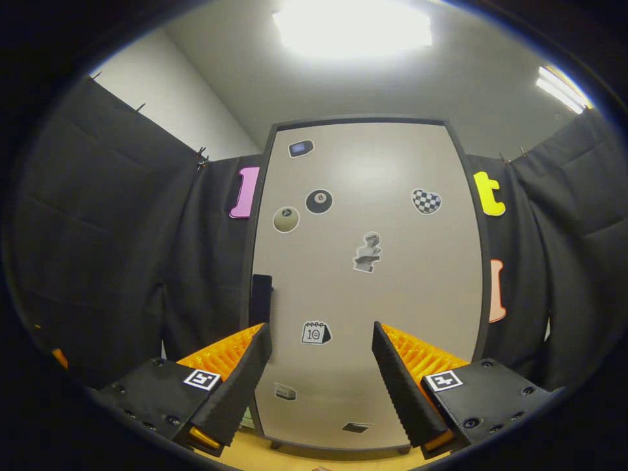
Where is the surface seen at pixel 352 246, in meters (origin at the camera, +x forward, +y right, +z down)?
(0.287, 0.053, 0.017)

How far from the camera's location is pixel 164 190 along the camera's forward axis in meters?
1.03

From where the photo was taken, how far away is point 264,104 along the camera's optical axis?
1.82 meters

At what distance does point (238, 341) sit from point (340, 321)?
0.18 meters

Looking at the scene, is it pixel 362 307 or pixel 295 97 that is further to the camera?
pixel 295 97

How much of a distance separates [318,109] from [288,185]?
2.07 m

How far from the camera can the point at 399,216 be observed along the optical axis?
11.15 inches

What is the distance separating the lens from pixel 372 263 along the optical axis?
0.898ft

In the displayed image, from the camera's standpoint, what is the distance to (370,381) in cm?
22.2

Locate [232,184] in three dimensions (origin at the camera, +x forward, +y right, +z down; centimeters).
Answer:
(100.3, -42.4, -30.3)

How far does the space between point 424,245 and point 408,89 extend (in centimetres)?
196.0

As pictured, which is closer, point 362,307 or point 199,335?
point 362,307

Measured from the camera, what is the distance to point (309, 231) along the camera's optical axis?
0.31 meters

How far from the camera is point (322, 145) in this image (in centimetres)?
35.3

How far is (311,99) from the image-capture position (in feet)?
5.60

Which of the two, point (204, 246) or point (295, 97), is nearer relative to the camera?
point (204, 246)

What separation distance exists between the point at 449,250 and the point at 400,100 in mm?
2013
